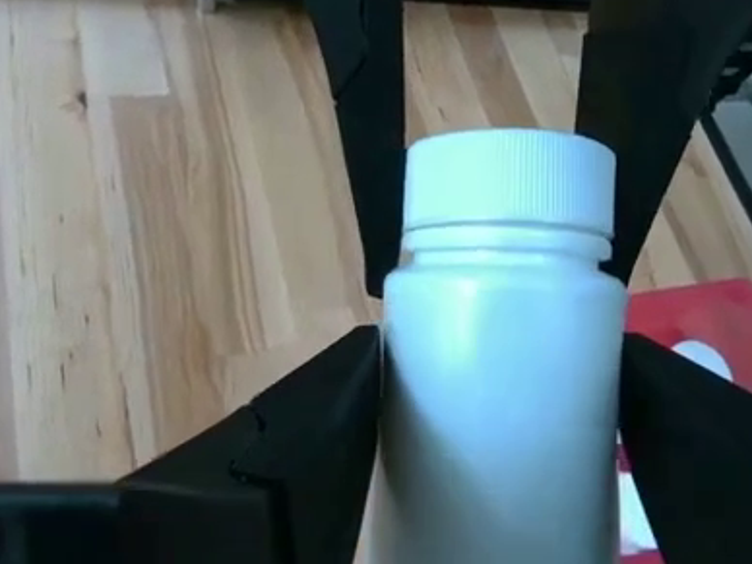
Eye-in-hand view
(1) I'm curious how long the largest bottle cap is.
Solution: Roughly 0.032 metres.
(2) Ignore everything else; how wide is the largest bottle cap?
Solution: Approximately 0.013 metres.
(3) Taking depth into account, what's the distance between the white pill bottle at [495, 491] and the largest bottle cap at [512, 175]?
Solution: It's about 0.046 metres.
